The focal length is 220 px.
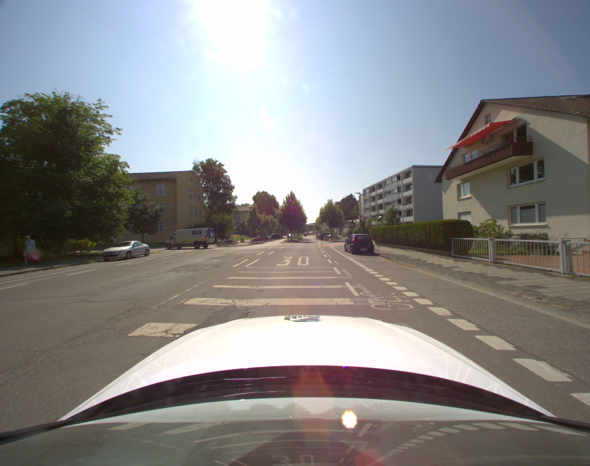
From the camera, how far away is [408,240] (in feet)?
53.6

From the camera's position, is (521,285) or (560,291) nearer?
(560,291)

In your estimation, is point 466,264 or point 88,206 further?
point 88,206

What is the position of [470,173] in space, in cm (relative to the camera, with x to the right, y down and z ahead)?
(1480, -497, 1912)

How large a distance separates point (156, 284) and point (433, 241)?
13819mm

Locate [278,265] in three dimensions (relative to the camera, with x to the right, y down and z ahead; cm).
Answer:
(-100, 162, 1065)

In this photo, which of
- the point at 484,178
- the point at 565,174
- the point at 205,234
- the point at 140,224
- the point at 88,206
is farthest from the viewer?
the point at 140,224

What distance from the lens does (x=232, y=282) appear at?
6984 mm

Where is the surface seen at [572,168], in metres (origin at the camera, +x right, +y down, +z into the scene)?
(15.25, -3.46, 12.30)

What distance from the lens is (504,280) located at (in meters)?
6.56

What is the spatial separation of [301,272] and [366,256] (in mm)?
6720

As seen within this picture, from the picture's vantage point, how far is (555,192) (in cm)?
1324

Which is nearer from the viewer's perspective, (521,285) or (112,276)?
(521,285)

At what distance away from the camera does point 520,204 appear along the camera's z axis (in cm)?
1555

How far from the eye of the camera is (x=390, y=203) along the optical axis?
53134 mm

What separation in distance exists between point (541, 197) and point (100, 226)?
32.6 m

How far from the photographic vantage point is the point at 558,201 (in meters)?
13.1

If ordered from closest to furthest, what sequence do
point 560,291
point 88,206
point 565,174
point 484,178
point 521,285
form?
1. point 560,291
2. point 521,285
3. point 565,174
4. point 88,206
5. point 484,178

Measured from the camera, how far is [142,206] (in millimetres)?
35699

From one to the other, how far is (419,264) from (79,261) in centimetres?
2214

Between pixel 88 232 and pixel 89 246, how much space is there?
19.8 feet

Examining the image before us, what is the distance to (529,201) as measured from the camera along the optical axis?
48.7 ft

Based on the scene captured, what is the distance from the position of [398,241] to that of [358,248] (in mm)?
4996
